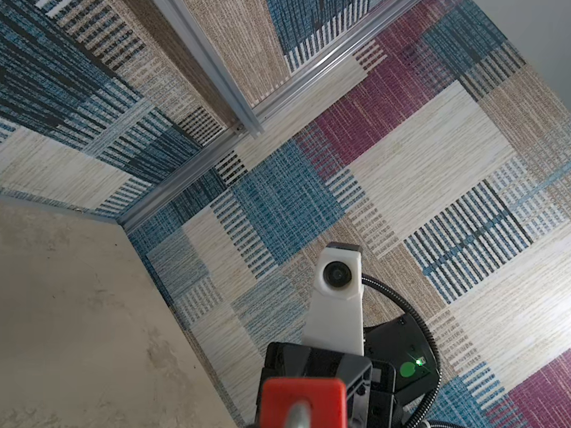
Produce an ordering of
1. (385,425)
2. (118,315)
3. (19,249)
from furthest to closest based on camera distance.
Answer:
(118,315) > (19,249) > (385,425)

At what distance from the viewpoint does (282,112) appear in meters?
0.862

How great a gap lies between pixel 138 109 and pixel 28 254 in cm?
28.0

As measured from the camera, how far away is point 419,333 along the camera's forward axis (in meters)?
0.322

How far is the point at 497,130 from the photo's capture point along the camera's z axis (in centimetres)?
74.5

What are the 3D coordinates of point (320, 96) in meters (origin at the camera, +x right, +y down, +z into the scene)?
(0.084, -0.255, 0.847)

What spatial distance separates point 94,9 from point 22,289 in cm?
35.5

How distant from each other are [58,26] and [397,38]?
66.2 centimetres

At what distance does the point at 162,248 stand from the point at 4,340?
0.462 metres

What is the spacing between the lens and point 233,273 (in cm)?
83.9

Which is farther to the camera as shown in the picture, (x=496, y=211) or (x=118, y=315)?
(x=496, y=211)

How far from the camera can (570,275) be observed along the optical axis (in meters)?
0.677

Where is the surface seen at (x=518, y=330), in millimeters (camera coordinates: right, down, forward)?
(485, 226, 685)

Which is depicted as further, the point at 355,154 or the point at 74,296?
the point at 355,154

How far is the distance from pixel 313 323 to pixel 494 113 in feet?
2.312

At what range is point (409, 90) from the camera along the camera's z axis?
0.802 meters

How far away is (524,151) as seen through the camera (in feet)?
2.384

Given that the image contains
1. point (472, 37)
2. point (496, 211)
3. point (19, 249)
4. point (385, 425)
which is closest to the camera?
point (385, 425)

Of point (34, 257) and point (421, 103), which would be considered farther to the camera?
point (421, 103)

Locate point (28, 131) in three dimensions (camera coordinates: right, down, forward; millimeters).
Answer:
(-374, -111, 558)

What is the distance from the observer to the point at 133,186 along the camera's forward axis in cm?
82.0

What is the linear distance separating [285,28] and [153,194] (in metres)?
0.461

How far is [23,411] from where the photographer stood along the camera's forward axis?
1.288ft
